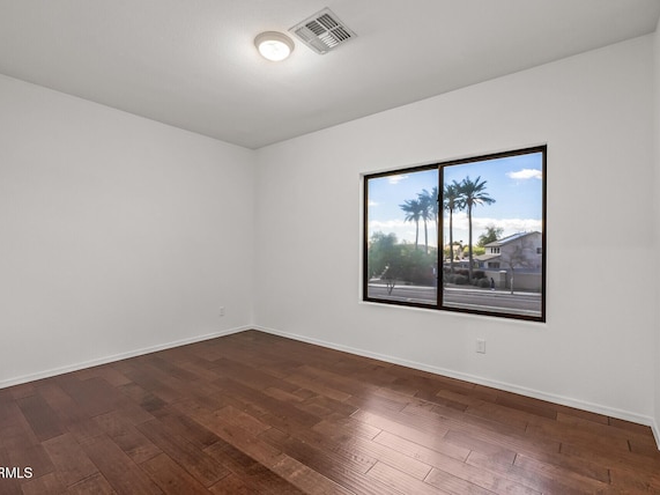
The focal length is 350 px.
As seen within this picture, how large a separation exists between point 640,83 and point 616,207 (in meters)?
0.91

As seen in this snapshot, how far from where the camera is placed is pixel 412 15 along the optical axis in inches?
92.9

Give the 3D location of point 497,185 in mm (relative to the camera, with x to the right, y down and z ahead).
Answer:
(1622, -600, 3411)

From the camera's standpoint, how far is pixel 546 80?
296 centimetres

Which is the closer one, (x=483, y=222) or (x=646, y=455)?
(x=646, y=455)

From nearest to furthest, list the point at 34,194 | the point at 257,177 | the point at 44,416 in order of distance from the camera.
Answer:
the point at 44,416, the point at 34,194, the point at 257,177

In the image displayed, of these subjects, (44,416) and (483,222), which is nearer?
(44,416)

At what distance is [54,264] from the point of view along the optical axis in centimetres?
337

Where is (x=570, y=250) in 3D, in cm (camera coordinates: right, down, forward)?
(193, 2, 285)

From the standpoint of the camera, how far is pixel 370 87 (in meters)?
3.35

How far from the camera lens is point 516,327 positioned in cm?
310

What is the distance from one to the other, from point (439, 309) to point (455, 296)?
0.21 metres

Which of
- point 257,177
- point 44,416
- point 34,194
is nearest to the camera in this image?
point 44,416

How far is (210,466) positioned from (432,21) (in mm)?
3209

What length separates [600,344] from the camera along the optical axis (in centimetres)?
273

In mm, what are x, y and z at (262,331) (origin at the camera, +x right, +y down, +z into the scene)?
(-1015, 1263, 5191)

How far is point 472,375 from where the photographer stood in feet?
10.9

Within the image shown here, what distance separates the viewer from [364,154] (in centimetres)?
413

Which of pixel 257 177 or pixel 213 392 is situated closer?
pixel 213 392

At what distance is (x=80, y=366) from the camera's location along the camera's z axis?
353 cm

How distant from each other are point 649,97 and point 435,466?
9.71ft

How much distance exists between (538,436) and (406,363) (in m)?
1.48

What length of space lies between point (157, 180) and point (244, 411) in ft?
9.74
